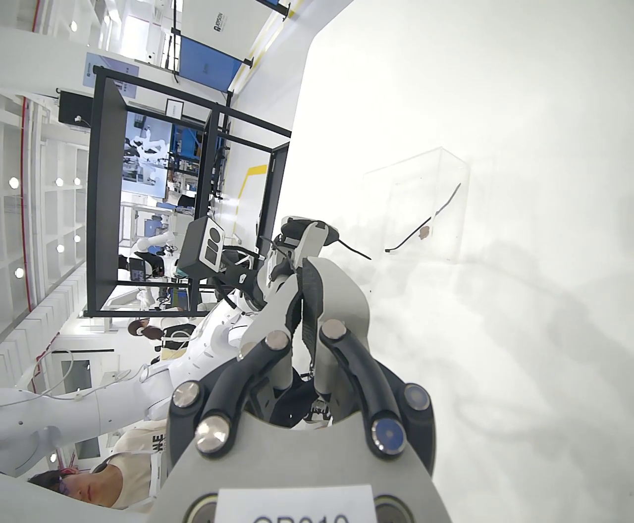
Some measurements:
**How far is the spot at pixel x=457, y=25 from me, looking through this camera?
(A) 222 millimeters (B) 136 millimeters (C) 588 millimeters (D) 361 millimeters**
(A)

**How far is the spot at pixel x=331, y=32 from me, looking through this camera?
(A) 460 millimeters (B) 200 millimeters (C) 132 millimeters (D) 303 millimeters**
(A)

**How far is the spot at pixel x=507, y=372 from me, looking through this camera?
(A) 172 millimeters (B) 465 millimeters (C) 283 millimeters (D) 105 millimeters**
(A)

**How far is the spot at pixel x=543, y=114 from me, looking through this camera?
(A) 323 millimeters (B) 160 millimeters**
(B)

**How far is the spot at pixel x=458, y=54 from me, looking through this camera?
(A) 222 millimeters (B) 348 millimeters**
(A)

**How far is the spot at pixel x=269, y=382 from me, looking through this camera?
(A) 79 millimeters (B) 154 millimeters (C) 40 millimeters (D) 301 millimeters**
(A)

